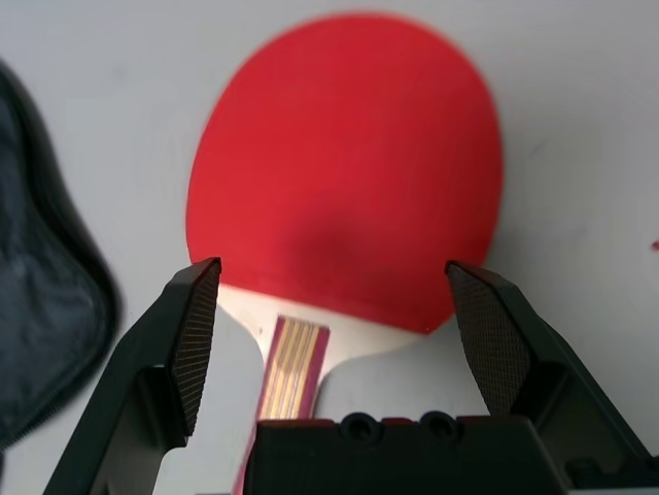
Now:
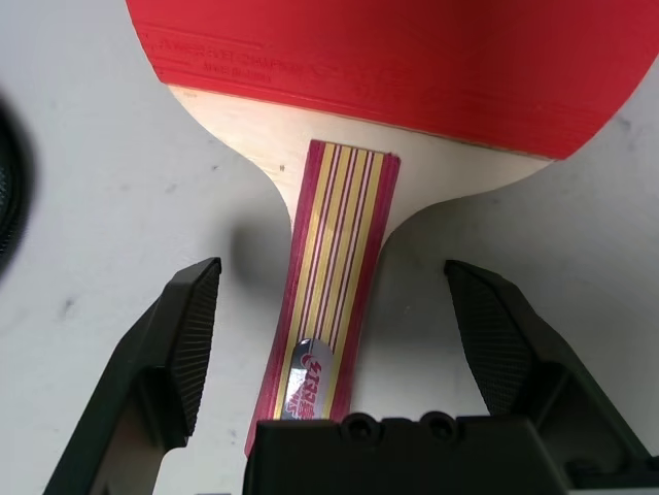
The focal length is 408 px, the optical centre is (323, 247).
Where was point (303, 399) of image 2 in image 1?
hidden
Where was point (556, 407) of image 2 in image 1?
on the gripper
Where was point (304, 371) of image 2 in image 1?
hidden
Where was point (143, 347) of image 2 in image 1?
on the gripper
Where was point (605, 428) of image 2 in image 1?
on the gripper
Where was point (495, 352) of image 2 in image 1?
on the gripper
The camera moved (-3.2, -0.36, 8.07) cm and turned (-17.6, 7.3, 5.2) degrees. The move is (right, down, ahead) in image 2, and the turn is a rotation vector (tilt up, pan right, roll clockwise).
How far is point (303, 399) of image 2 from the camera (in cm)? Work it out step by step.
Match in image 1: hidden, so can't triangulate
Estimated depth ≈ 13.3 cm
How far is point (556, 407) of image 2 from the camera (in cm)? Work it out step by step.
Match in image 1: it moves with the camera, so can't triangulate
Estimated depth ≈ 8.5 cm
